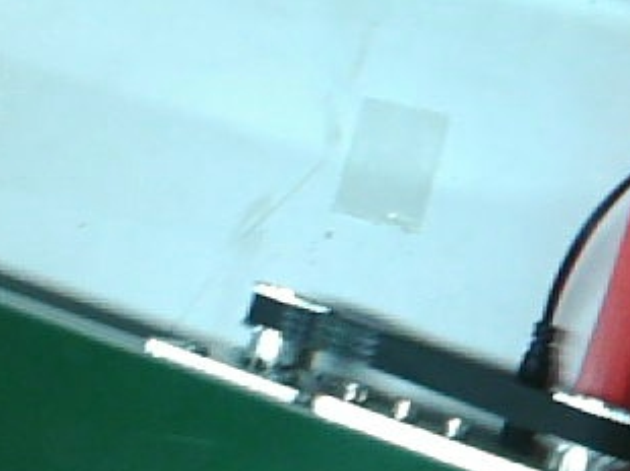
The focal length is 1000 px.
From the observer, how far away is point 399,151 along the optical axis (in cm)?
32.3

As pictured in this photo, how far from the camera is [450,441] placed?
0.23 meters

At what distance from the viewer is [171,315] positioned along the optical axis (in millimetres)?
335

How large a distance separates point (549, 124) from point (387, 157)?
53mm

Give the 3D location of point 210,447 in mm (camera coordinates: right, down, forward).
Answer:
(-26, 53, 251)

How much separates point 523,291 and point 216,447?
0.11 meters

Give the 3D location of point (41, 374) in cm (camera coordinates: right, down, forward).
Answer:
(-7.0, 3.6, 26.8)

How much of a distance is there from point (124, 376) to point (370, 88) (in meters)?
0.13

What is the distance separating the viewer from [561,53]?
0.31 meters

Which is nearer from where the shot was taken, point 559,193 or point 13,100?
point 559,193

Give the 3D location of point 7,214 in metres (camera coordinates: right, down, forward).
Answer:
(-0.104, -0.007, 0.360)

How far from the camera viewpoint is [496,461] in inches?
9.03

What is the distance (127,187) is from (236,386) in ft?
0.38

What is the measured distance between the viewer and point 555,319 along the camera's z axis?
0.29 metres

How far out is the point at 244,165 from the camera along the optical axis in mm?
338

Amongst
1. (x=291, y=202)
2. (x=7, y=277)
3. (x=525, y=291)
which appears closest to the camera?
(x=525, y=291)

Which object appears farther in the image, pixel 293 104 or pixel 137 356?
pixel 293 104

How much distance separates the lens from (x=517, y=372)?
0.29 meters

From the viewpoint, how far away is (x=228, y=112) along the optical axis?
343 mm

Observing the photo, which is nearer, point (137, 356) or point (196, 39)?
point (137, 356)

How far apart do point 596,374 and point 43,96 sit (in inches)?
8.46

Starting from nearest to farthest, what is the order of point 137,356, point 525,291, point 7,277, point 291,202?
1. point 137,356
2. point 525,291
3. point 291,202
4. point 7,277

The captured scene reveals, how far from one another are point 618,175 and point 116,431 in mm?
163
